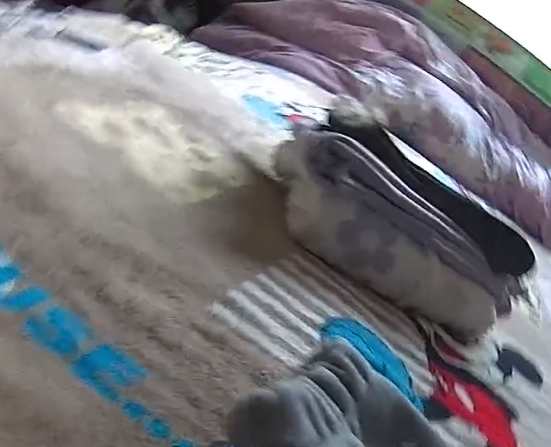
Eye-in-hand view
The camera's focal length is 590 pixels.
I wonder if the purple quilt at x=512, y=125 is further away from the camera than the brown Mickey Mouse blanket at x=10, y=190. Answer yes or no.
Yes
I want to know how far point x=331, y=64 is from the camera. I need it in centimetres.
About 145.6 centimetres
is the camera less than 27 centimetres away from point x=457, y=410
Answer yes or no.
No
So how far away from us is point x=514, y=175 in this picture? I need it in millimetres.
About 1399 millimetres
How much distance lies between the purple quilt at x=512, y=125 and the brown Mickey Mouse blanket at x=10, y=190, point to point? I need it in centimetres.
About 155.3 centimetres
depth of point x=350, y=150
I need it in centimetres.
About 44.7 centimetres
